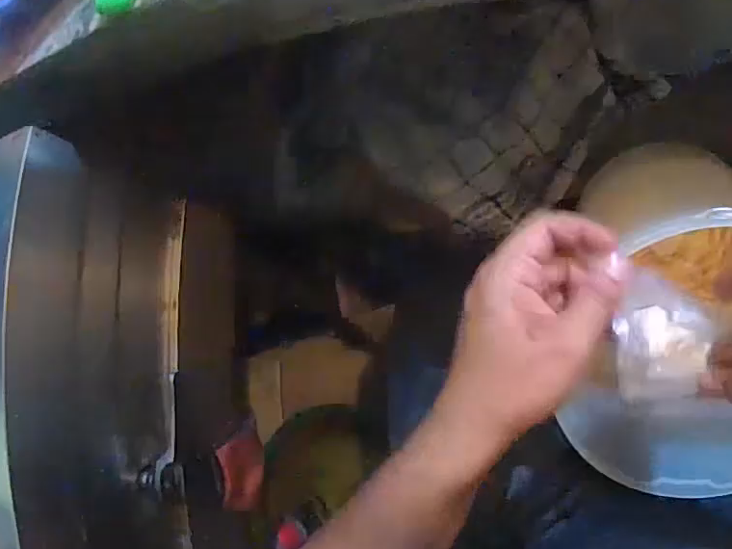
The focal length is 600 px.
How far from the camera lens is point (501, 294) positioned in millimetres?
288

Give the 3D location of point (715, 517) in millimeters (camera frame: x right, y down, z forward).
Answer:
(249, 186, 362)

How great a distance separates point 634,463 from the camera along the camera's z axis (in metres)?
0.411

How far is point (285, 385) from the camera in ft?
3.755

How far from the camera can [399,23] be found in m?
0.615

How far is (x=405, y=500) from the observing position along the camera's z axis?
0.980ft

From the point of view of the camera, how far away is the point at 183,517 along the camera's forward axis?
54.6 centimetres

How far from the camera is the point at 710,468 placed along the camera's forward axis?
39.7 centimetres

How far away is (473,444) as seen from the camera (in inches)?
11.17

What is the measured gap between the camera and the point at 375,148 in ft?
2.095
